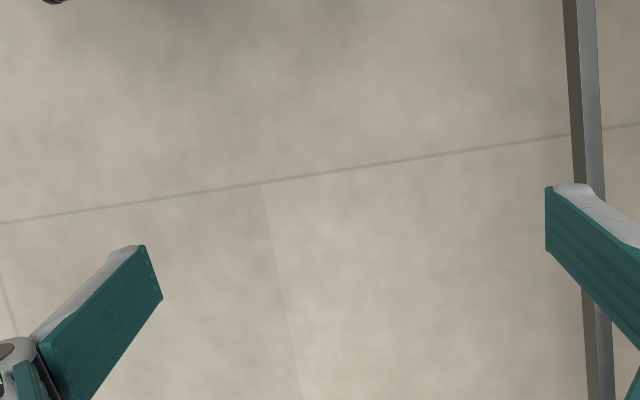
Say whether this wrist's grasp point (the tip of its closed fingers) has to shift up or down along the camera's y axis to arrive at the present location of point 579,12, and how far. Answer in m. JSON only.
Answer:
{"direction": "up", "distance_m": 0.254}

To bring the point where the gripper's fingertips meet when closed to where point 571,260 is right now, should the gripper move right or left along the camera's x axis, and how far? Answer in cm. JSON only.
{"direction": "right", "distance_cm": 7.1}

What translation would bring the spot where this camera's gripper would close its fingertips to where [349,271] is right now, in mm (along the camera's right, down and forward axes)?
(51, 125, 747)

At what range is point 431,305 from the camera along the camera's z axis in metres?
0.918

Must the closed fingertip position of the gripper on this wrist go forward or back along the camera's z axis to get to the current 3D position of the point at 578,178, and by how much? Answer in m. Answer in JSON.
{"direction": "forward", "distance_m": 0.480}

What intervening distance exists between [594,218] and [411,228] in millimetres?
767

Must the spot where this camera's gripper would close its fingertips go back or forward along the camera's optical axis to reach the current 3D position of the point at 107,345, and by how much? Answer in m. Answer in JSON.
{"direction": "back", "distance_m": 0.027}

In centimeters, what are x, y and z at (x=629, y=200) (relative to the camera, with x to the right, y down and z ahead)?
(56.2, 0.1, 84.3)

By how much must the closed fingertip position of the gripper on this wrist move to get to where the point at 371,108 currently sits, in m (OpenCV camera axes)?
(0.087, -0.184, 0.678)

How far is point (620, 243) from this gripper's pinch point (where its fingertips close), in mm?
88

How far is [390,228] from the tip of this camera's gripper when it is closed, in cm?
73.4

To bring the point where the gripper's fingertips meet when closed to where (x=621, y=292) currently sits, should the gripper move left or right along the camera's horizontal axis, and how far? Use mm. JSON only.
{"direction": "right", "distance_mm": 69}

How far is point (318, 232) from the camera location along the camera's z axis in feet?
2.977

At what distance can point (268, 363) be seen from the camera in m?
0.977

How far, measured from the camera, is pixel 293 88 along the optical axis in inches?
33.62

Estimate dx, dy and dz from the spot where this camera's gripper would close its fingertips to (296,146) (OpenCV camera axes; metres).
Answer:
(-0.052, -0.118, 0.704)

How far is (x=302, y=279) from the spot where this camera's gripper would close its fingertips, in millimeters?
774

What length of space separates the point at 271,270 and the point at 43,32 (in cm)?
62.4

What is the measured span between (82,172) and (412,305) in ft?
2.320

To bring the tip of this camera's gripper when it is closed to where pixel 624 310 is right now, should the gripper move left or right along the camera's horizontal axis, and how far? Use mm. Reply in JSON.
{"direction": "right", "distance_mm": 69}
